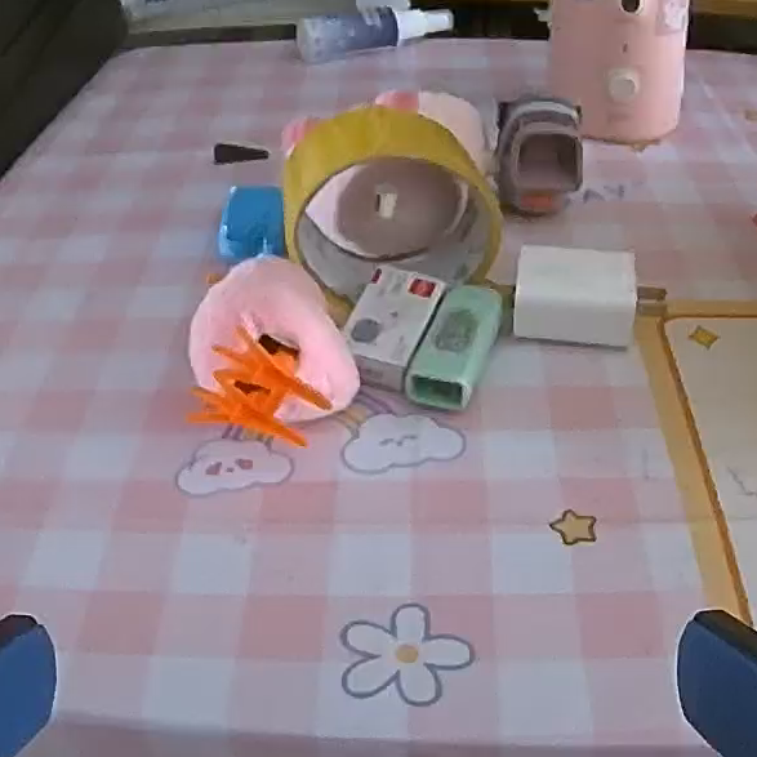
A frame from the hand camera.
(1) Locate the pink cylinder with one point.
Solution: (619, 4)
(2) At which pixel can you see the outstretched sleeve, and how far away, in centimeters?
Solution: This photo doesn't show any outstretched sleeve.
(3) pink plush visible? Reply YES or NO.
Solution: YES
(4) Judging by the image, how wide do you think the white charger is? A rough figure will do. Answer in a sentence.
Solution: The white charger is approximately 5 cm in width.
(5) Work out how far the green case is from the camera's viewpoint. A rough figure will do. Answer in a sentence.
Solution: The z-distance from the camera to the green case is 38 cm.
